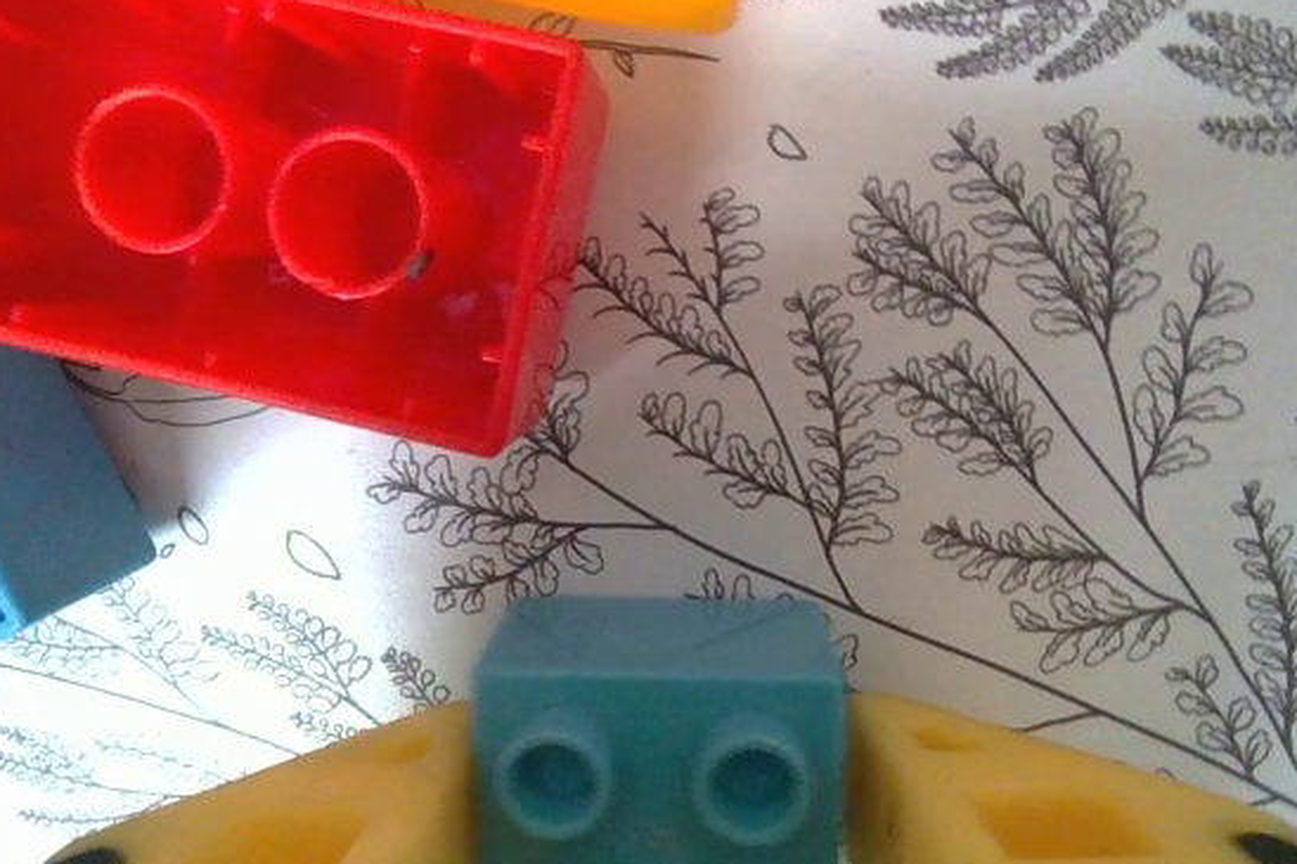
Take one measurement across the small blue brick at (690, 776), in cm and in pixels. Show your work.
Actual size: about 3.2 cm
Endpoints: (476, 776), (846, 776)
Size in pixels = 846 - 476 = 370 px
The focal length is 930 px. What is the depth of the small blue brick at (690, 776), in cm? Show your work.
Distance = focal length * actual size / size in pixels = 930 * 3.2 / 370 = 8.0 cm
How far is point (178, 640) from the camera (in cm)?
9.9
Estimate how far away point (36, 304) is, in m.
0.07
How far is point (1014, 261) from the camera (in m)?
0.09
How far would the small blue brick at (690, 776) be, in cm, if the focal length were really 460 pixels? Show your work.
Distance = focal length * actual size / size in pixels = 460 * 3.2 / 370 = 4.0 cm
